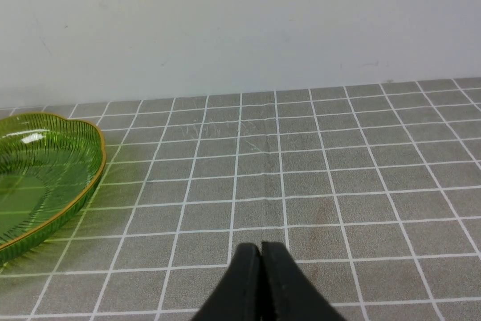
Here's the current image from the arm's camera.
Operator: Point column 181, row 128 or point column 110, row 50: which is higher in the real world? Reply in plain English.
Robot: It's point column 110, row 50.
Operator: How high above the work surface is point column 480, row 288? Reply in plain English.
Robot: Its height is 0.000 m.
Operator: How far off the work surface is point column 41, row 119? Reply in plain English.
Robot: It's 0.041 m up.
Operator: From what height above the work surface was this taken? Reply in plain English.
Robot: It's 0.241 m up.
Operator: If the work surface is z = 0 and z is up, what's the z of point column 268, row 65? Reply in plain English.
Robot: It's 0.040 m up.
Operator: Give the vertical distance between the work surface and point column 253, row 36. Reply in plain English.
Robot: Its height is 0.082 m.
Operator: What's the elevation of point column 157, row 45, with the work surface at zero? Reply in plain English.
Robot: It's 0.079 m up.
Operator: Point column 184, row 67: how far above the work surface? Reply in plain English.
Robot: Its height is 0.045 m.
